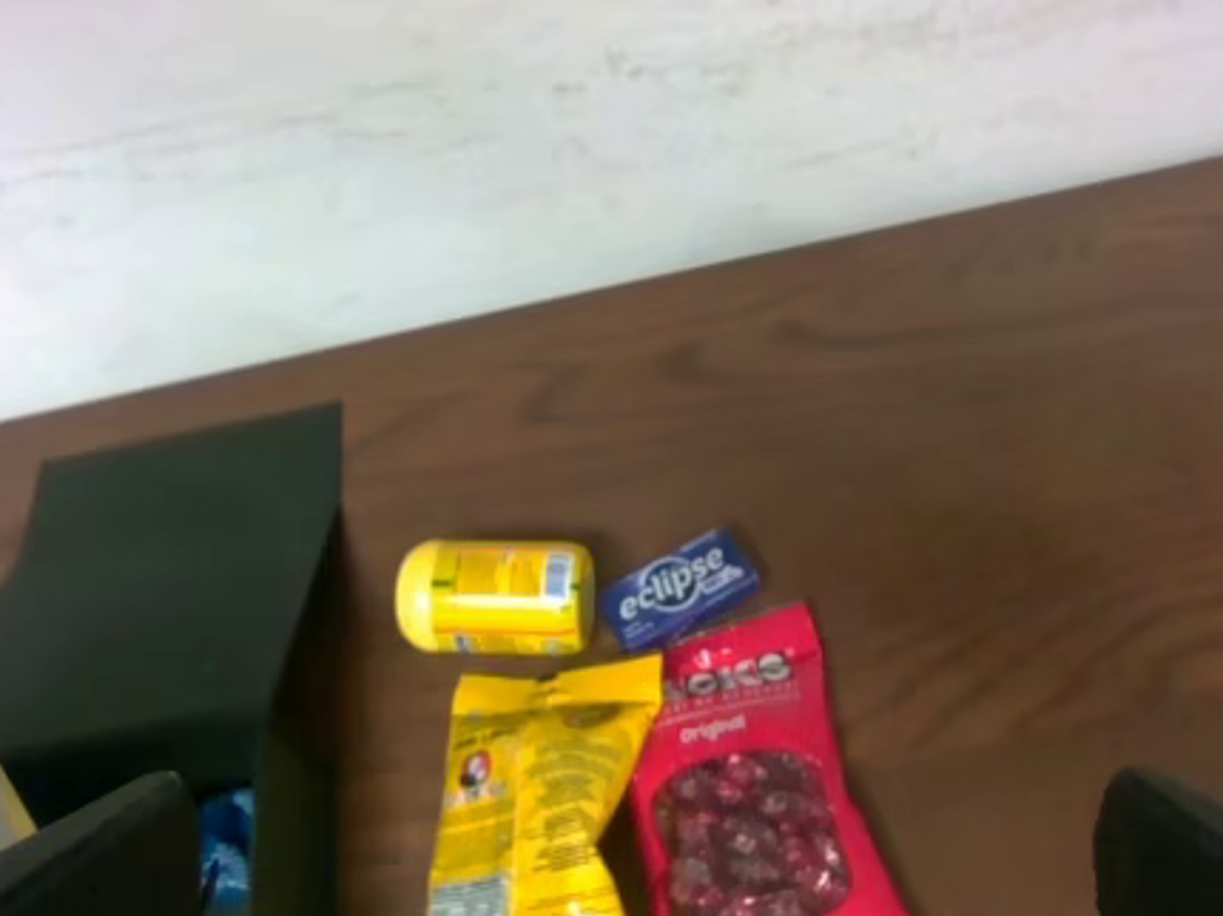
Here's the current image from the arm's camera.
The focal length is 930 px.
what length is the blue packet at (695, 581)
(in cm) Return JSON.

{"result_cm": 8}

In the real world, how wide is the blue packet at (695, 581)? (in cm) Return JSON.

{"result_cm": 4}

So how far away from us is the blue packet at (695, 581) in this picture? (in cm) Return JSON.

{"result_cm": 47}

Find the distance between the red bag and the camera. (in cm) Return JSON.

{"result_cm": 38}

